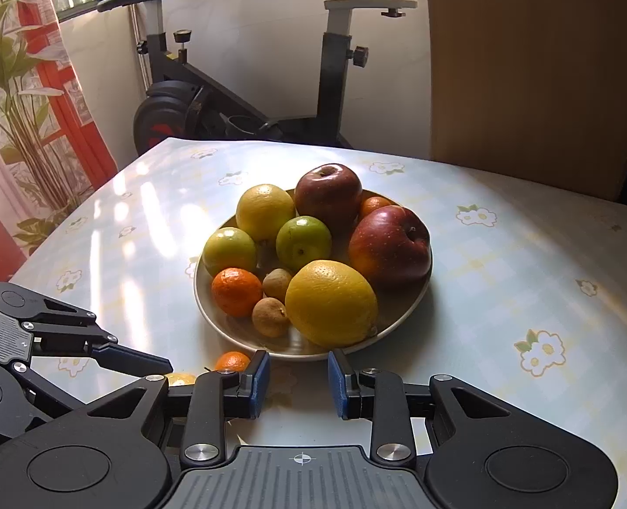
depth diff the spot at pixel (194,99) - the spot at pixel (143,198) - 17.2 in.
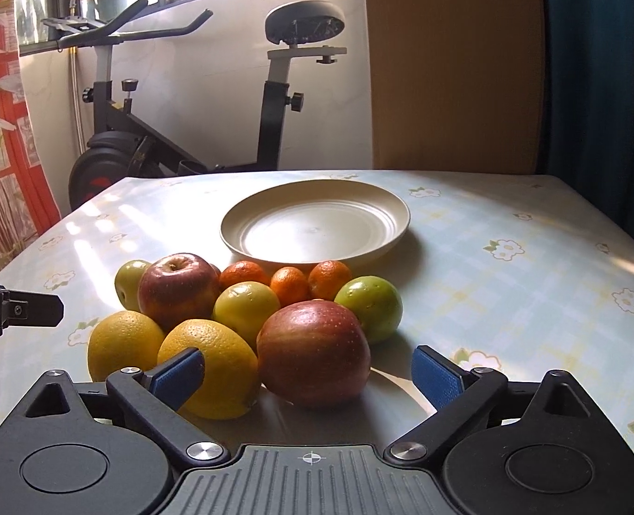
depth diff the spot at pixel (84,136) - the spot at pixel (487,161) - 25.6 in.
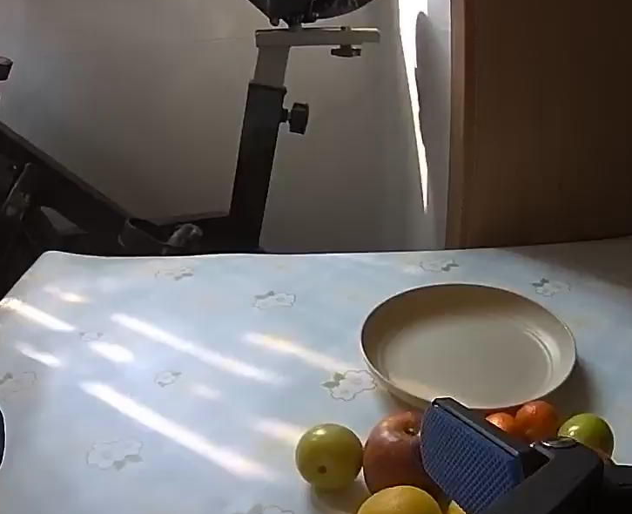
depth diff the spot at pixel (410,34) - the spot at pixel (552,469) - 37.8 in.
